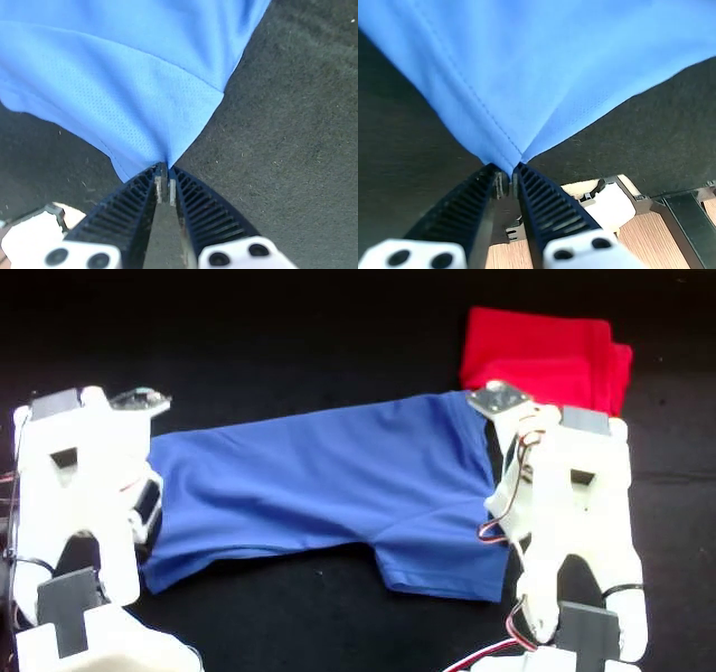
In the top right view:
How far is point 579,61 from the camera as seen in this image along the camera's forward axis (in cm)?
12.5

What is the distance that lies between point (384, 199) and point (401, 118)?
0.085 metres

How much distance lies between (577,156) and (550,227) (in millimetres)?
113

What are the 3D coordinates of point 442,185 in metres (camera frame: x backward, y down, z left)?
(-0.189, 0.040, 0.065)

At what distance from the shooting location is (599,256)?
0.239 feet

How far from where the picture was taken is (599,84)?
132 mm

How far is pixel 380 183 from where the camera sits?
0.574ft

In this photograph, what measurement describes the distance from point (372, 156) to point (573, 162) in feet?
0.450

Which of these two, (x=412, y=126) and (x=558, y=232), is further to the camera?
(x=412, y=126)

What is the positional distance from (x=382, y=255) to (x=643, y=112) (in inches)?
6.32

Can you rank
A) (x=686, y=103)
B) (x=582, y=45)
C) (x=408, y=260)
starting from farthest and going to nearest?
(x=686, y=103), (x=582, y=45), (x=408, y=260)

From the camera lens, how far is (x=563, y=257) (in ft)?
0.248

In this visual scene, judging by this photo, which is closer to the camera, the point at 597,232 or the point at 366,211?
the point at 597,232

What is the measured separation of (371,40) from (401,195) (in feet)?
0.404

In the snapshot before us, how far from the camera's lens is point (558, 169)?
0.664 ft

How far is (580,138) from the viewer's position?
0.586ft

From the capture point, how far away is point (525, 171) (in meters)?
0.120

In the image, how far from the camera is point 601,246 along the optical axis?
79mm

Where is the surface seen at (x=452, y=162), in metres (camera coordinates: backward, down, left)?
(-0.173, 0.021, 0.053)

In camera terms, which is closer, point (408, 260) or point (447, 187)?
point (408, 260)

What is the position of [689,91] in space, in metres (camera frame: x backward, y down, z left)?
(-0.164, -0.025, -0.102)

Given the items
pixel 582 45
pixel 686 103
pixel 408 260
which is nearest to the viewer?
pixel 408 260

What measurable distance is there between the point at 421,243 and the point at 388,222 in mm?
171
